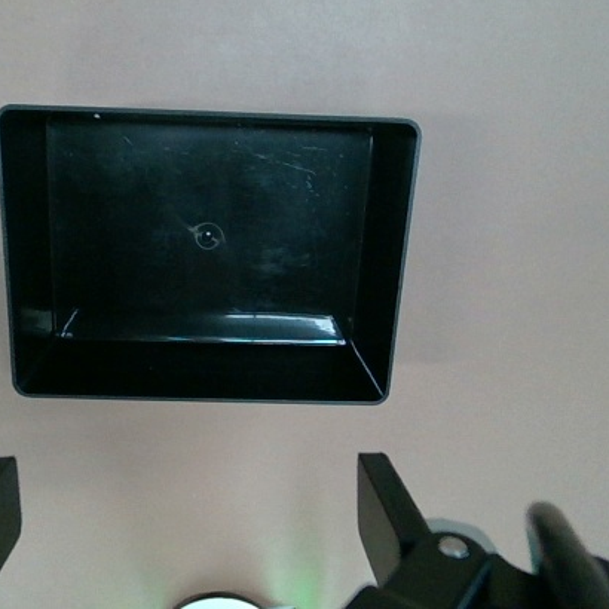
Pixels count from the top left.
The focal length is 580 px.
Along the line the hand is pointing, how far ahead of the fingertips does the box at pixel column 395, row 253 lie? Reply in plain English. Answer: The remaining forward travel before the fingers are even with the box at pixel column 395, row 253 is 31.9 centimetres.
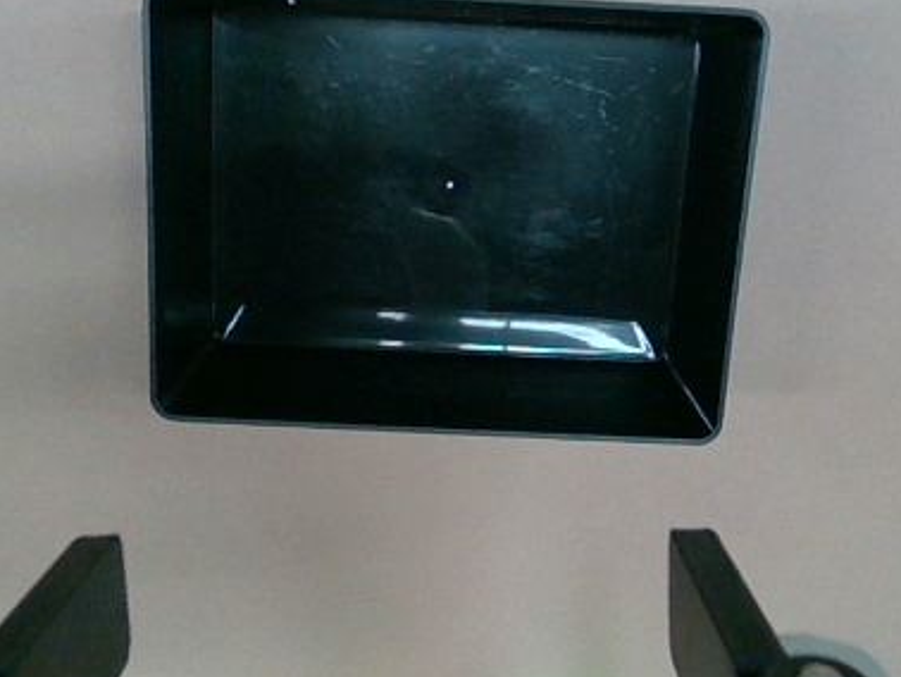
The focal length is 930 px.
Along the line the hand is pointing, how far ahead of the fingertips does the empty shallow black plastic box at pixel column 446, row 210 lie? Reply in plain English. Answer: The remaining forward travel before the fingers are even with the empty shallow black plastic box at pixel column 446, row 210 is 43.1 centimetres.
